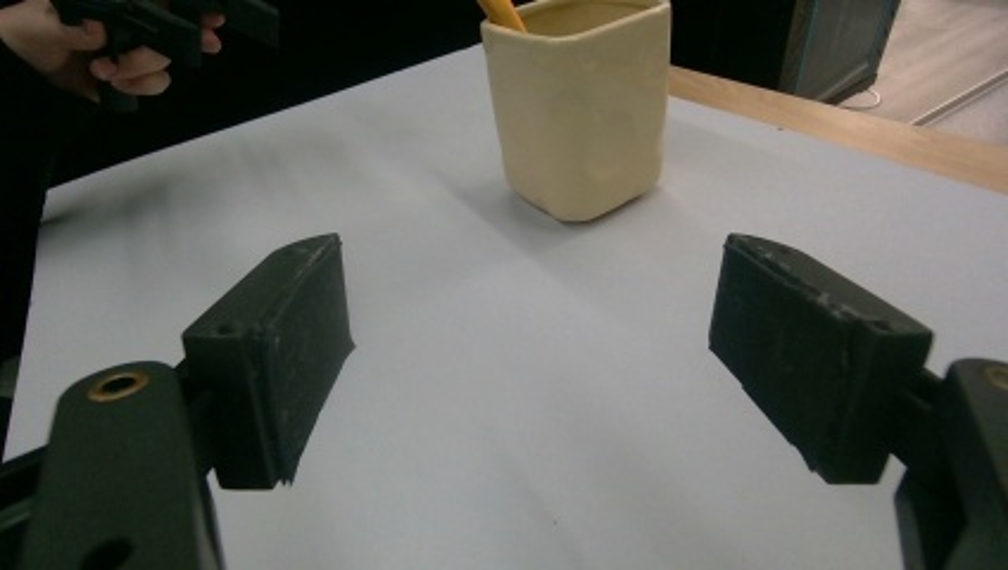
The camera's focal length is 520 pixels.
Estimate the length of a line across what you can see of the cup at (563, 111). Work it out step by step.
True span ≈ 9.6 cm
Edge pixels: (495, 111), (664, 111)
Apparent span = 664 - 495 = 169 px
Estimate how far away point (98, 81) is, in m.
0.371
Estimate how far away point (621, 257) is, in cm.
28.6
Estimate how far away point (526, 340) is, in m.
0.248
